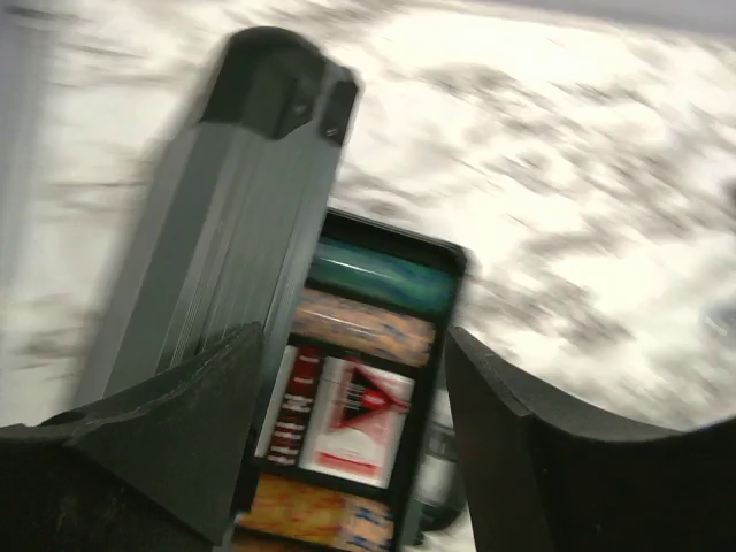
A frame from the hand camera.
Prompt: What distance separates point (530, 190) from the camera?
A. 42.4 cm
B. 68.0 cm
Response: A

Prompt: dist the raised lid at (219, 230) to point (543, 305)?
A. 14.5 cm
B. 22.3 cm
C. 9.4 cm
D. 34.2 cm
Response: D

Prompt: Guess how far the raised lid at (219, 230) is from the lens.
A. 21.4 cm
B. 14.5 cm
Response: B

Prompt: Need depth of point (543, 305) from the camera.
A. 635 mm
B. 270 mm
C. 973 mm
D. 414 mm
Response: D

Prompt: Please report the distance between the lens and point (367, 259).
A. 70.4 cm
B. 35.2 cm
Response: B

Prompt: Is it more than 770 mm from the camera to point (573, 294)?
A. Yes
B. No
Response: B

